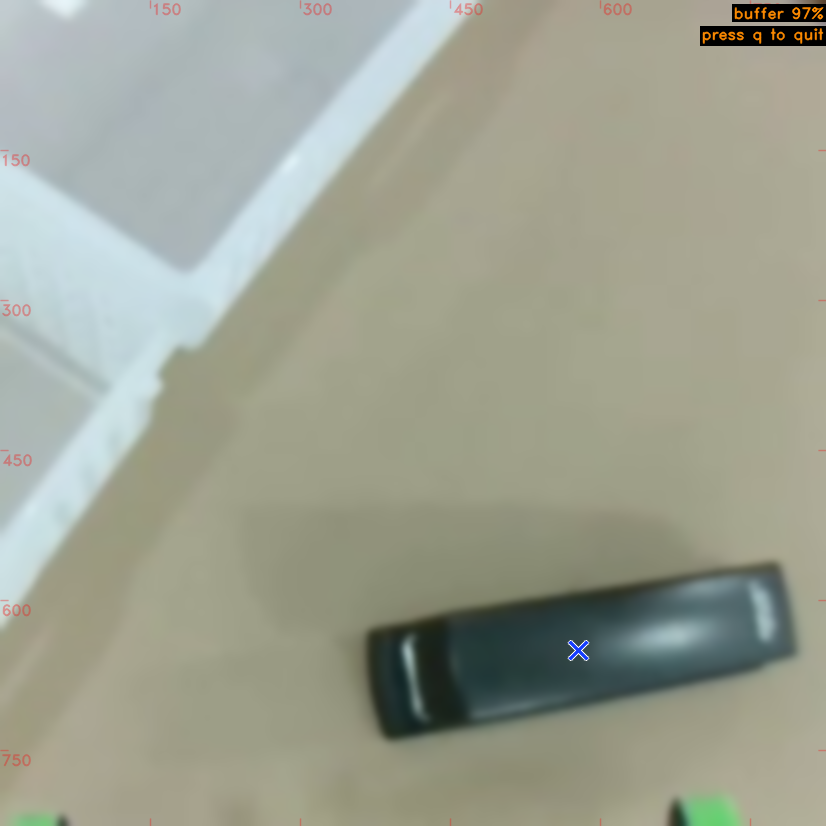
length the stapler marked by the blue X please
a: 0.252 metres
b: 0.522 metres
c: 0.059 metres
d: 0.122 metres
d
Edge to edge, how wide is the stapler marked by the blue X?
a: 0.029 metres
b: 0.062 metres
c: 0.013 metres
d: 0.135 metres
a
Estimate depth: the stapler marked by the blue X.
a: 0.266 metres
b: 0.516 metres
a
